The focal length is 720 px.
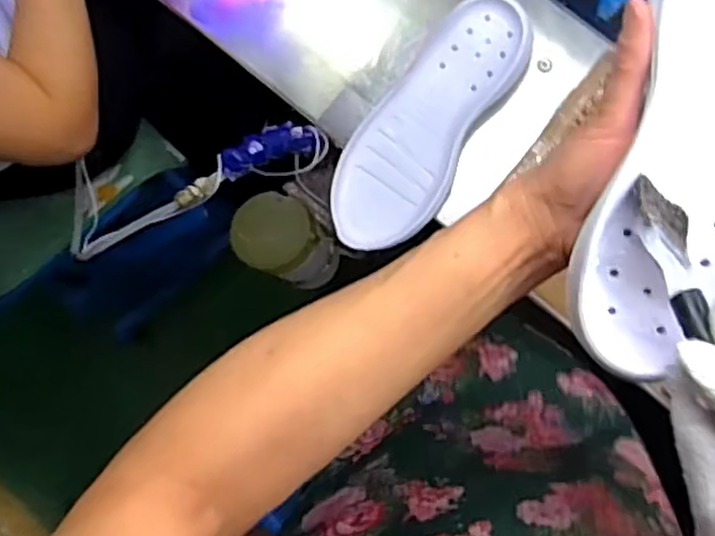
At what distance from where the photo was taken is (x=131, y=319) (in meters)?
1.267

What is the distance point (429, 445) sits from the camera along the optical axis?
545 millimetres

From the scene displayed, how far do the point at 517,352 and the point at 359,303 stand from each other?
323mm

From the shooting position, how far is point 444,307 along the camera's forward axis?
35.5 cm

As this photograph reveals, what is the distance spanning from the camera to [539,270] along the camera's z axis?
36.1 centimetres

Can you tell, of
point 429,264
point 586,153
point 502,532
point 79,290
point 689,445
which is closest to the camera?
point 689,445

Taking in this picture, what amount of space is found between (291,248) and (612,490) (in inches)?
13.93

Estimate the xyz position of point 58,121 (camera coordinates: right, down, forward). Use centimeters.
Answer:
(-23.0, -12.1, 63.4)

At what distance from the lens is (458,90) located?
2.066 feet

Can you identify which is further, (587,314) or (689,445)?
(587,314)

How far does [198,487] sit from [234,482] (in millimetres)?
18

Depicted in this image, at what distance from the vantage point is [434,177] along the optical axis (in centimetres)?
62.8

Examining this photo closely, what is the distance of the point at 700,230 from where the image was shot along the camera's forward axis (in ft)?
1.047

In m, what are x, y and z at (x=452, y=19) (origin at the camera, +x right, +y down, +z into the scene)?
(0.088, -0.226, 0.633)

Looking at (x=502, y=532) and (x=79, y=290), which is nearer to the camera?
(x=502, y=532)

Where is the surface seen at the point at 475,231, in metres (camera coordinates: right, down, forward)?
(0.061, -0.018, 0.356)

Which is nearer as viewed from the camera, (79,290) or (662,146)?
(662,146)

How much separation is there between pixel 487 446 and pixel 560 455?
6.6 cm

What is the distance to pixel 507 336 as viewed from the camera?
662 millimetres

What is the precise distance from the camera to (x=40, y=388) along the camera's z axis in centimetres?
123.9

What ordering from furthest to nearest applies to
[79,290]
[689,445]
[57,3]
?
[79,290] > [57,3] > [689,445]

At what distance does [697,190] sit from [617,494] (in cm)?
22.7

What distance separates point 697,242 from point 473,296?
11.2cm
